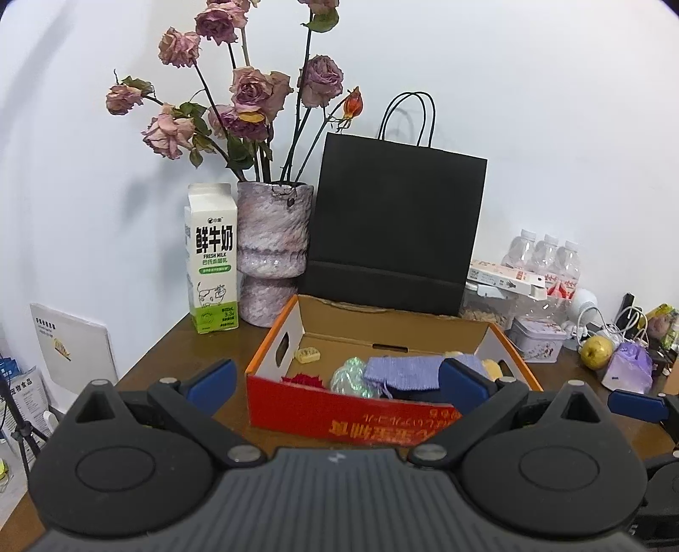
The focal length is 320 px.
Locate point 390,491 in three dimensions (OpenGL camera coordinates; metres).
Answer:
(0.009, -0.038, -0.048)

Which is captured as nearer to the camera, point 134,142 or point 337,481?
point 337,481

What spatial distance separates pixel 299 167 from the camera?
0.549m

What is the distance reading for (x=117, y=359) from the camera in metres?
0.717

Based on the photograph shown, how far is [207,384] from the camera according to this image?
0.109 metres

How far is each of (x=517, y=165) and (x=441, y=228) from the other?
25.5cm

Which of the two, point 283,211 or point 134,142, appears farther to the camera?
point 134,142

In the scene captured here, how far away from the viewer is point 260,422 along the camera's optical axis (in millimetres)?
302

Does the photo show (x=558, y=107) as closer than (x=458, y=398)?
No

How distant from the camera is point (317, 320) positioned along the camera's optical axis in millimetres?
502

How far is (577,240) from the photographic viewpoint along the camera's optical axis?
0.553m

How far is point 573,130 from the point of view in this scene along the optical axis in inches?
18.82

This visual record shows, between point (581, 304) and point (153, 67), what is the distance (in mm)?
1059

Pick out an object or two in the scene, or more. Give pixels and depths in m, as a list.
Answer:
- black paper bag [395, 229]: 0.466 m
- small yellow block [308, 355]: 0.441 m
- milk carton [212, 263]: 0.448 m
- purple knitted cloth [403, 372]: 0.348 m
- open red-and-orange cardboard box [297, 408]: 0.287 m

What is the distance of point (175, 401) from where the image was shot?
0.077 metres

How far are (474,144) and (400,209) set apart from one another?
23.0cm

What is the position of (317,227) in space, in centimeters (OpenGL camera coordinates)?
(-3.1, 8.4, -47.4)

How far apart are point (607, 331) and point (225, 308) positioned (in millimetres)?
821
